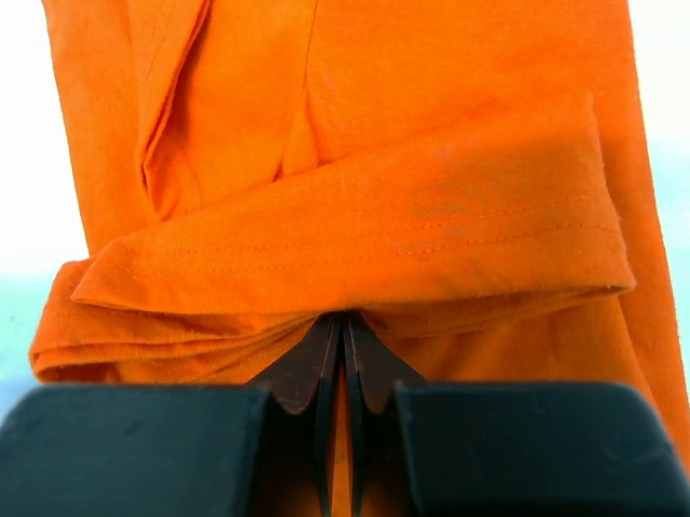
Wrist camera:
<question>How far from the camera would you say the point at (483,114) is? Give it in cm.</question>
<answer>Roughly 11.9 cm.</answer>
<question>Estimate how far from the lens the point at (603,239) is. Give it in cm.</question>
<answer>Somewhere near 10.0 cm.</answer>
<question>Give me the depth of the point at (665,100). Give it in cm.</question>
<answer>The point at (665,100) sits about 12.3 cm away.</answer>
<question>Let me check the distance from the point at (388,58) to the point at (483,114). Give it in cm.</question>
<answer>Approximately 3.2 cm.</answer>
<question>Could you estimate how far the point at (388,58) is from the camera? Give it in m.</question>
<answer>Somewhere near 0.123 m.</answer>
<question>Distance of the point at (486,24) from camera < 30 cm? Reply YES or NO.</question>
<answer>YES</answer>
